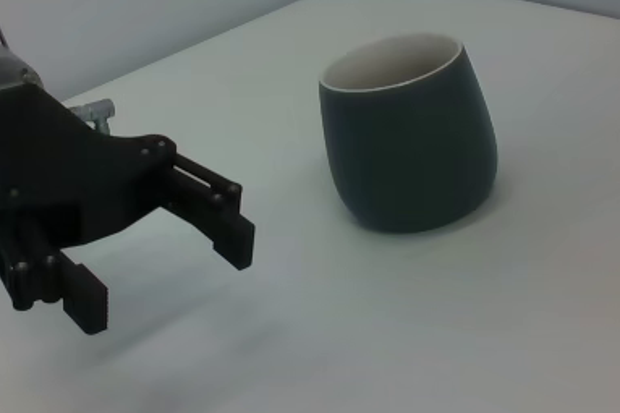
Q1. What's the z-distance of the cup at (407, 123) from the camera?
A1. approx. 49.9 cm

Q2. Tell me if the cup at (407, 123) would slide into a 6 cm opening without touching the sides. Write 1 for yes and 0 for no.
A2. 0

